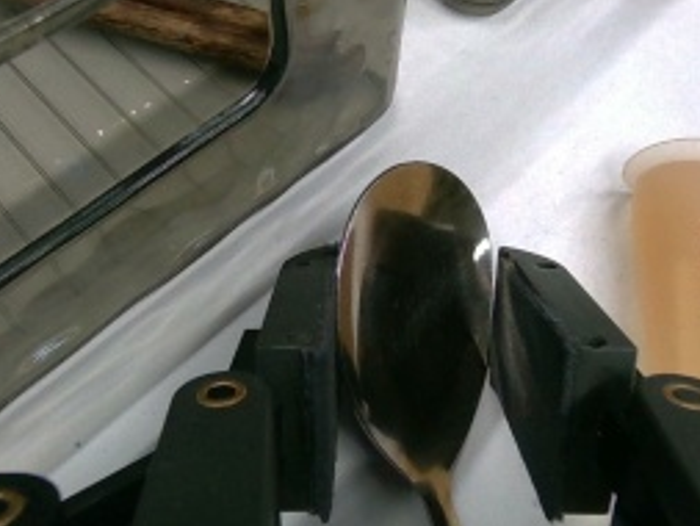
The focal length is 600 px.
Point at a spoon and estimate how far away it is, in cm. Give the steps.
Pixel: (416, 269)
Opposite edges: (347, 376), (482, 376)
Size in pixels = 482 − 347 = 135 px
Real size ≈ 2.1 cm
Depth = focal length × real size ÷ size in pixels = 600 × 2.1 ÷ 135 = 9.3 cm
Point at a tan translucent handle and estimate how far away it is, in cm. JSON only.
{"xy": [682, 170], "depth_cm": 11.6}
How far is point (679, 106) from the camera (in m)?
0.140
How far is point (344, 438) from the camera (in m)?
0.094
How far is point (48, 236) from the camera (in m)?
0.084
